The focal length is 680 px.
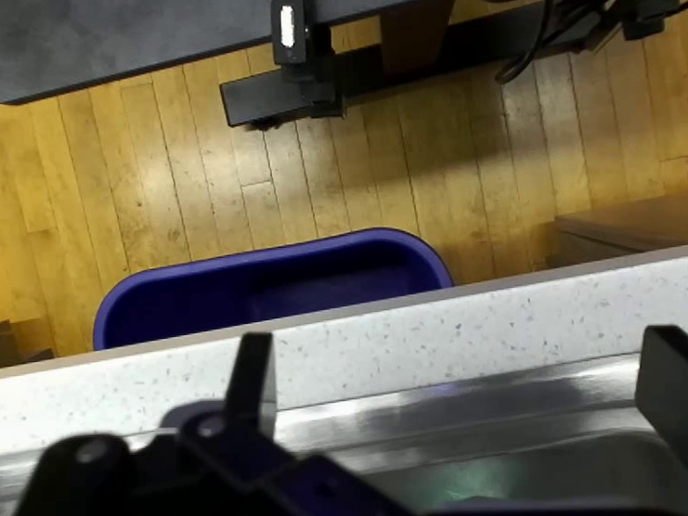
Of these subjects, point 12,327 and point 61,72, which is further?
point 12,327

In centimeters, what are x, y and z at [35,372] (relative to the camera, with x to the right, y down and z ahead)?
(-15.7, 5.9, 34.1)

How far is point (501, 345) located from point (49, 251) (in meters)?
1.116

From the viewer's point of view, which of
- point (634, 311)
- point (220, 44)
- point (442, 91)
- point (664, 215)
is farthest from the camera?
point (442, 91)

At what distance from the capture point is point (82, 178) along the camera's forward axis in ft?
4.061

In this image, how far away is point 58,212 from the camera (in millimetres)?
1248

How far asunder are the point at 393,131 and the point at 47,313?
72.2 centimetres

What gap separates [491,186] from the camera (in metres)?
1.157

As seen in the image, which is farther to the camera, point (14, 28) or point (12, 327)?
point (12, 327)

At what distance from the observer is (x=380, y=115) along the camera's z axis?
1.169m

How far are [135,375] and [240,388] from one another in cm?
22.8

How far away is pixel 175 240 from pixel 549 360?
98.9 cm

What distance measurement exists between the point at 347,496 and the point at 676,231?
2.383 feet

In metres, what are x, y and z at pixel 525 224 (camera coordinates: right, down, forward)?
(0.305, -0.056, 1.156)

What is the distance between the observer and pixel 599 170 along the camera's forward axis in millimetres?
1139

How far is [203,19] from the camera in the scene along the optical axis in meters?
0.388

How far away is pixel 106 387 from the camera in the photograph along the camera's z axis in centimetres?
33.9

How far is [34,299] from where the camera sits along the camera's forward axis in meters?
1.266

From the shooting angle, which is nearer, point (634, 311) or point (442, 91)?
point (634, 311)

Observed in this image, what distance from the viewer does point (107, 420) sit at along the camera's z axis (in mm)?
340

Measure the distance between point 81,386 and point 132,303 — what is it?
46.1cm

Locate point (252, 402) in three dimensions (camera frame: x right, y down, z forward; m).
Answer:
(-0.017, 0.027, 0.125)

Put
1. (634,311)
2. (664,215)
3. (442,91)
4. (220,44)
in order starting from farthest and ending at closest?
(442,91) → (664,215) → (220,44) → (634,311)
